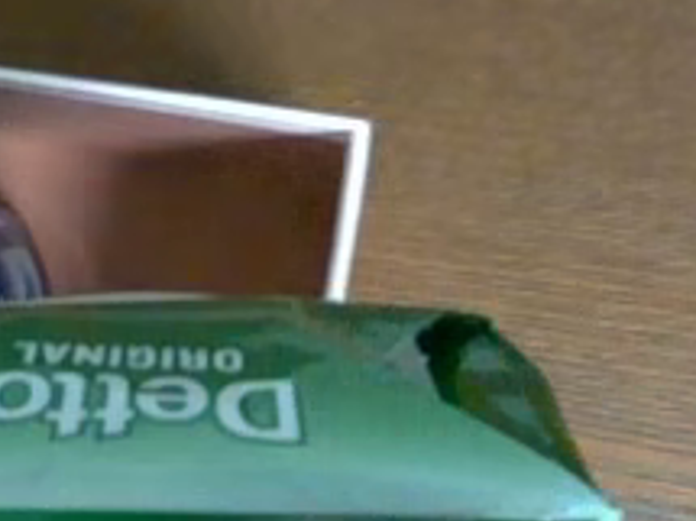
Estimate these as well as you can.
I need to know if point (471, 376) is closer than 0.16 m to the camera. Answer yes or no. Yes
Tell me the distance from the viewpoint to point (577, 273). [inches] 11.0 in
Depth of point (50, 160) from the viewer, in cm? 27.0 cm
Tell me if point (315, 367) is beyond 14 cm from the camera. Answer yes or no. No
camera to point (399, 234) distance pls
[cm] 27.7 cm
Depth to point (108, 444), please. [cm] 5.7 cm
